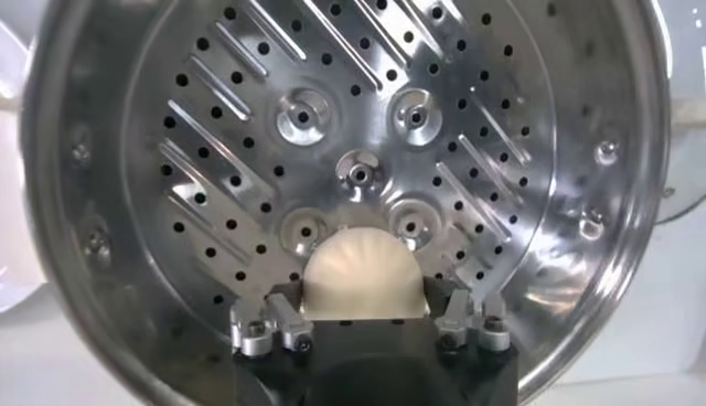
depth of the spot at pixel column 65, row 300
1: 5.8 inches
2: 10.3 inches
1
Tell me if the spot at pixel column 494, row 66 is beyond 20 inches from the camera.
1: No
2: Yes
1
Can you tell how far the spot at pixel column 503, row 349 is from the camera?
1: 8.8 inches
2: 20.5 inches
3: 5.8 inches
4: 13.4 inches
3
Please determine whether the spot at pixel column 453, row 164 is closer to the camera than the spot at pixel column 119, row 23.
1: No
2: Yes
1
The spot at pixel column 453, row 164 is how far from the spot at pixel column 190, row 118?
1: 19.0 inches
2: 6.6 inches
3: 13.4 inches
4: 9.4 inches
2
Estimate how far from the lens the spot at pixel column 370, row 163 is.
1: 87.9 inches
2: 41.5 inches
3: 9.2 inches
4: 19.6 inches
3
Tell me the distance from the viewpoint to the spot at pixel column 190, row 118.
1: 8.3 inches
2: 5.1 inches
1
